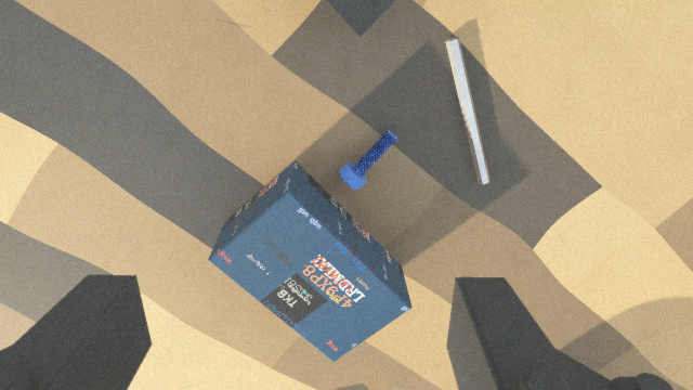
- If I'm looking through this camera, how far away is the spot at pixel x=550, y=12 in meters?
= 0.170
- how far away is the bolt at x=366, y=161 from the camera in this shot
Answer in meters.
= 0.185
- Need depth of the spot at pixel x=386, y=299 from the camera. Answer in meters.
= 0.184
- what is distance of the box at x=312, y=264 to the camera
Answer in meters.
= 0.176
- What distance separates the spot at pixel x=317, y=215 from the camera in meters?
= 0.169
